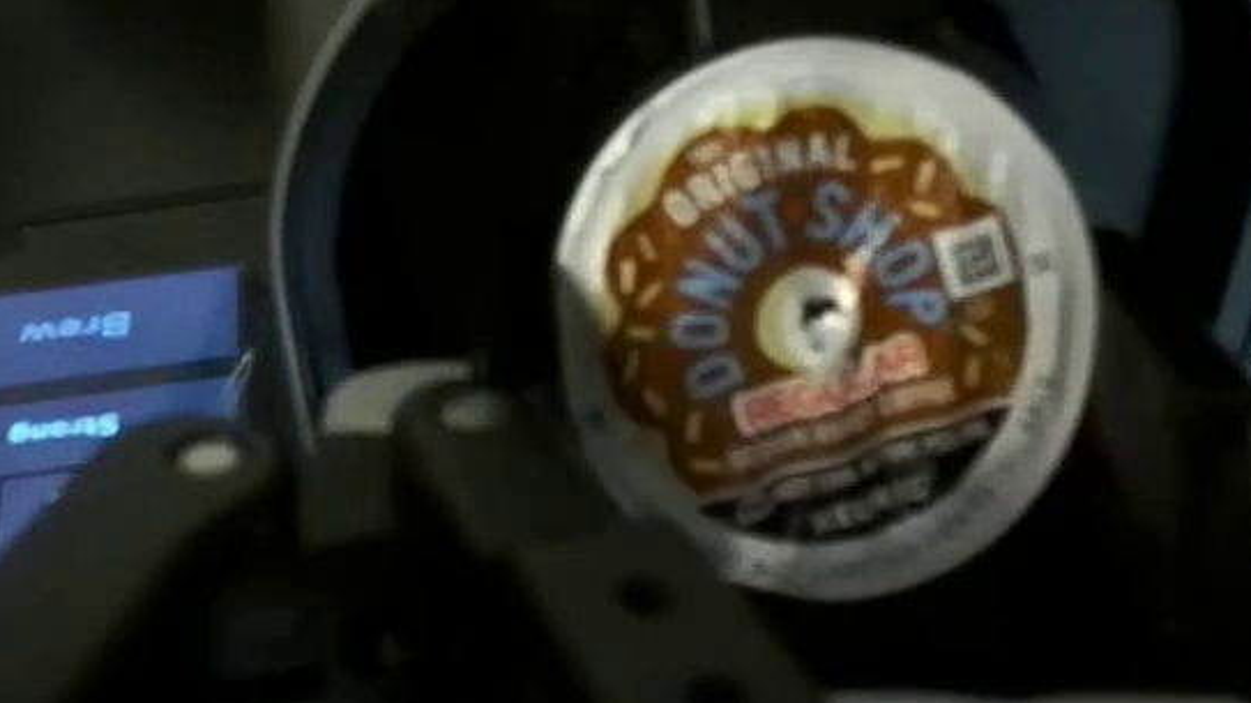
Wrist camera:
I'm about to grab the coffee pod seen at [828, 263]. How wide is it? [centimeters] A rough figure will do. Roughly 5 centimeters.
